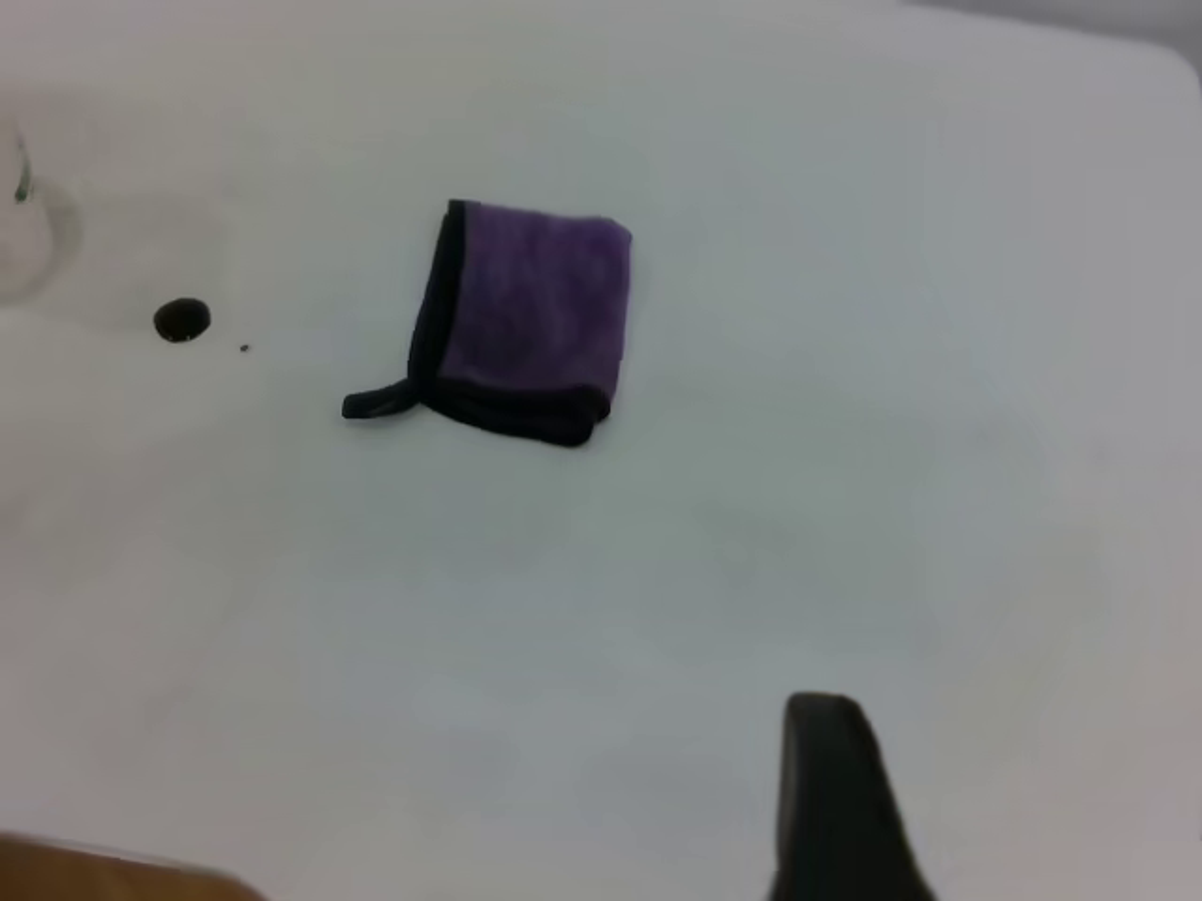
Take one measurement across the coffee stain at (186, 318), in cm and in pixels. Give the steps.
Physical span: about 2.7 cm
Endpoints: (154, 327), (209, 313)
Span in pixels = sqrt((209 - 154)^2 + (327 - 313)^2) = 57 px
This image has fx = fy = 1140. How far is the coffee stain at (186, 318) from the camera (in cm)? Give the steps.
Distance = focal length * physical span / span in pixels = 1140 * 2.7 / 57 = 54.0 cm
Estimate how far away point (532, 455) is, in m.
0.559
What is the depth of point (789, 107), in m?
0.685
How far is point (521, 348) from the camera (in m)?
0.574
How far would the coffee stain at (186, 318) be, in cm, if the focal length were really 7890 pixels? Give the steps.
Distance = focal length * physical span / span in pixels = 7890 * 2.7 / 57 = 373.7 cm
